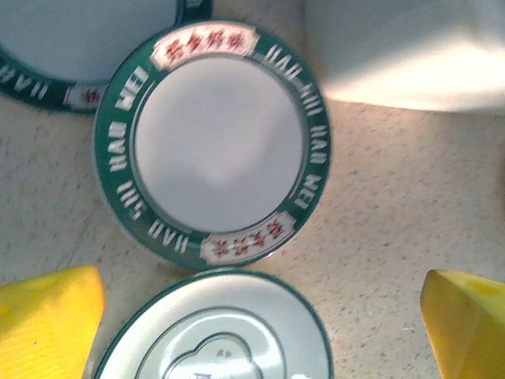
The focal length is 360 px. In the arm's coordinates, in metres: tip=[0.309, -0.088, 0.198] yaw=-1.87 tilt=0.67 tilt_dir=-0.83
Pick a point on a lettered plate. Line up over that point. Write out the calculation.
Lettered plate: at (211, 144)
Going straight down, the gripper lands at: (169, 223)
Gap right in the picture ≈ 0.032 m
Gap up in the picture ≈ 0.059 m
Picture right, in the arm's axes = (cos(yaw), sin(yaw)) = (cos(-1.87), sin(-1.87)) = (-0.295, -0.956)
Picture up, in the arm's axes = (-sin(yaw), cos(yaw)) = (0.956, -0.295)
Move = gap right × picture right + gap up × picture up = 0.032 × (-0.295, -0.956) + 0.059 × (0.956, -0.295) = (0.047, -0.048) m
Goal = tip + move = (0.309, -0.088) + (0.047, -0.048) = (0.356, -0.136) m
Length of the move = √(0.047² + (-0.048)²) = 0.067 m
Lined up before moving (within 0.02 m)? 0.067 ≥ 0.02, so no
